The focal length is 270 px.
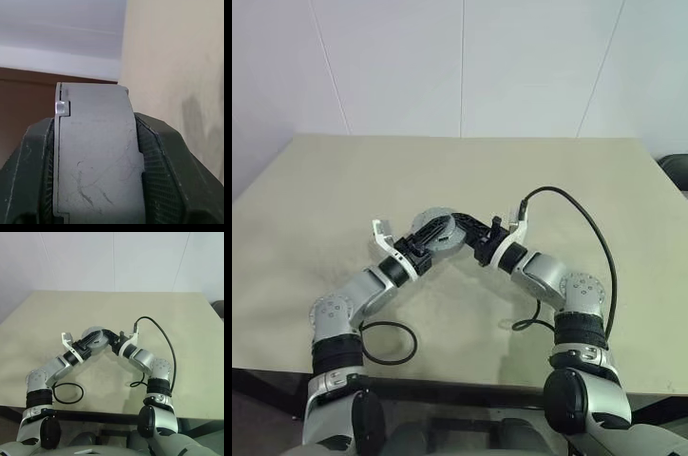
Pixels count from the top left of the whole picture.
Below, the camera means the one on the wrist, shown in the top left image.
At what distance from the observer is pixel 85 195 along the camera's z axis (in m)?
0.075

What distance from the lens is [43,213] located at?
5.9 centimetres

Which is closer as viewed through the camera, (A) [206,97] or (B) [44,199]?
(B) [44,199]

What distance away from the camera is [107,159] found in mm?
80

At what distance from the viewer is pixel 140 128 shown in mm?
89

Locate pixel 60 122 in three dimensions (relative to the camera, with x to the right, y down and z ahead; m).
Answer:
(-0.016, 0.003, 0.086)

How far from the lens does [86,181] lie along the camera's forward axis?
76mm

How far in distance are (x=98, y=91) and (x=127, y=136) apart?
0.99 inches

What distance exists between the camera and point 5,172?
0.065m

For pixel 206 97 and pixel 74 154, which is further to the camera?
pixel 206 97

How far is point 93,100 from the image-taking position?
0.319 feet

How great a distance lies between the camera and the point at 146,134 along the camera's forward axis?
0.083 m

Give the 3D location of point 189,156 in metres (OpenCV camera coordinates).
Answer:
(0.019, 0.011, 0.073)

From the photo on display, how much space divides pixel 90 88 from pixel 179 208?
2.19 inches

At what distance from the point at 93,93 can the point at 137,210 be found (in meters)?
0.044

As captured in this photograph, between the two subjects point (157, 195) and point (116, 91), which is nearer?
point (157, 195)
